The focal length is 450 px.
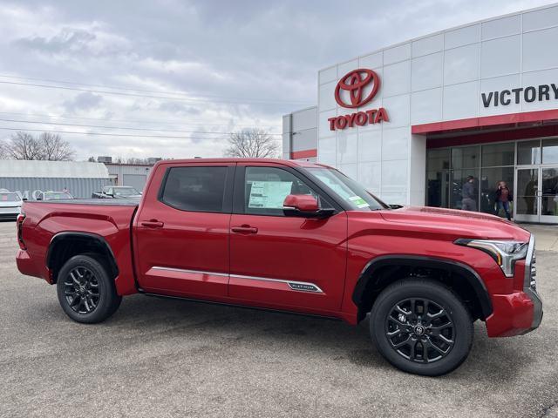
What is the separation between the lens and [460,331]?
345 cm

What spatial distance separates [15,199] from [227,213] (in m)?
22.5

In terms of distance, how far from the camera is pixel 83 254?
16.3 ft

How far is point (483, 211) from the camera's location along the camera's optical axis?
704 inches

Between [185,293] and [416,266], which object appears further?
[185,293]

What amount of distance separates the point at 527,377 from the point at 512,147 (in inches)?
603

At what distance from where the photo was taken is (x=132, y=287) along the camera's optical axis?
467 cm

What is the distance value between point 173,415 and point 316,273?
62.2 inches

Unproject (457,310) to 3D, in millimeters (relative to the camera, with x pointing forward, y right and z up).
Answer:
(3459, 1380, -786)

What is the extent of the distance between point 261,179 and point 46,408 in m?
2.51

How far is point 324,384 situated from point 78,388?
1.86 meters

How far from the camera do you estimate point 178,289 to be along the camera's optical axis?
4438mm

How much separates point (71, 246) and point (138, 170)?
64663mm

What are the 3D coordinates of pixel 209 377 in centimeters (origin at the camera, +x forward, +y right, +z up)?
(355, -55, -134)

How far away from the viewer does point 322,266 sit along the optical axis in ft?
12.5

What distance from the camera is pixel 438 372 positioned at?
11.6 feet

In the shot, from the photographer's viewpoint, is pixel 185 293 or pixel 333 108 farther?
pixel 333 108

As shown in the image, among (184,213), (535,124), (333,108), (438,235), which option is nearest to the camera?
(438,235)

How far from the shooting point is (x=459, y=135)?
18.2 m

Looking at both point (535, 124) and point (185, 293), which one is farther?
point (535, 124)

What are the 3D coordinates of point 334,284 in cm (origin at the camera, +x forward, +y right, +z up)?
(380, 47, -64)

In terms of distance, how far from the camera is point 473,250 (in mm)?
3418

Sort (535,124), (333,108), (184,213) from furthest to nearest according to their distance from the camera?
(333,108)
(535,124)
(184,213)
